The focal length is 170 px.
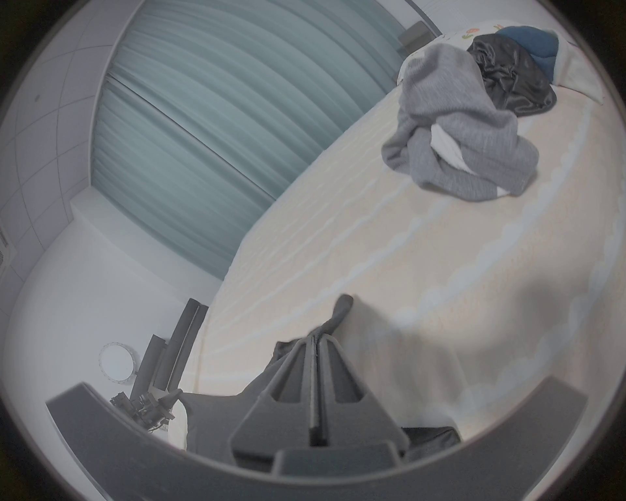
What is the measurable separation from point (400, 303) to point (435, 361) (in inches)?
2.15

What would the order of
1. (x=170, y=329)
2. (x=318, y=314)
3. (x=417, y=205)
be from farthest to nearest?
(x=170, y=329) → (x=318, y=314) → (x=417, y=205)

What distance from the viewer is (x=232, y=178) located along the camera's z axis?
1.333 meters

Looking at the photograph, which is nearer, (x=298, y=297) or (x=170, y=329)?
(x=298, y=297)

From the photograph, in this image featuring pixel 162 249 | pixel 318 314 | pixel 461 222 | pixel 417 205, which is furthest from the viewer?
pixel 162 249

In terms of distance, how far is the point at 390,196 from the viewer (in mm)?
219

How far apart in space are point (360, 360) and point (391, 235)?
0.134m

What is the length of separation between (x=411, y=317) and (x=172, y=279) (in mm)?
2529

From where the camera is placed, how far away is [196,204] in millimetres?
1529

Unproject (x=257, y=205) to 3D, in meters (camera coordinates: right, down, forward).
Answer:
(-0.512, -0.412, 1.486)

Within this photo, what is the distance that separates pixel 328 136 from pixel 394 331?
131.2 centimetres

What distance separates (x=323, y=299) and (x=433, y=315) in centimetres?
13.1

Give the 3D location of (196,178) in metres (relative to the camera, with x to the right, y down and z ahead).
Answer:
(-1.109, -0.689, 1.332)

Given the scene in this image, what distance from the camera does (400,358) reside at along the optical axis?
0.105 metres

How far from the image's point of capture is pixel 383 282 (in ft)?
0.516

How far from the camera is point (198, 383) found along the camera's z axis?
0.390 metres

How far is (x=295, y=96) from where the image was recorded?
35.90 inches

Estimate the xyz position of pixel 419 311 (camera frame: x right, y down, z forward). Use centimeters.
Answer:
(8.4, 4.8, 11.5)

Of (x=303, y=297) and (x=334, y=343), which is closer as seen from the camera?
(x=334, y=343)

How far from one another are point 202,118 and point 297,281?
1566mm

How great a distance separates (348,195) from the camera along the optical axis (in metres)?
0.321

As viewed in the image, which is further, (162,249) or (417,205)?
(162,249)

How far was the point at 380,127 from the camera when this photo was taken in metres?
0.412
